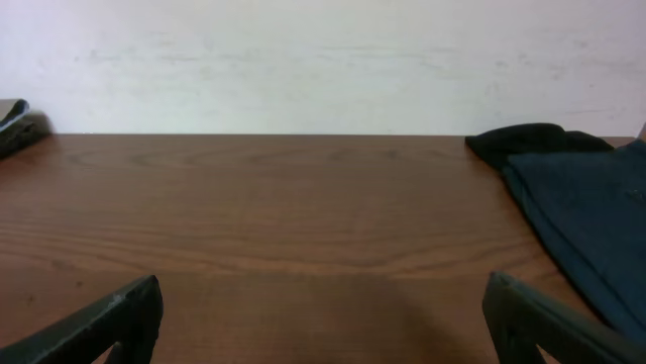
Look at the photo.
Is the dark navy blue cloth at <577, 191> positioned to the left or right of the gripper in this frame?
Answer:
Easy: right.
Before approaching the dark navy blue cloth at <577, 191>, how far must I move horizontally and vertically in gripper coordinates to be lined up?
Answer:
It's 29.8 cm to the right and 9.7 cm down.
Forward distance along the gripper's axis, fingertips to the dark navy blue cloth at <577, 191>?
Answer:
26.9 cm along the approach axis.
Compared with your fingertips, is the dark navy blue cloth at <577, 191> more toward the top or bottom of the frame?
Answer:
The dark navy blue cloth at <577, 191> is nearer the top of the frame than the fingertips.
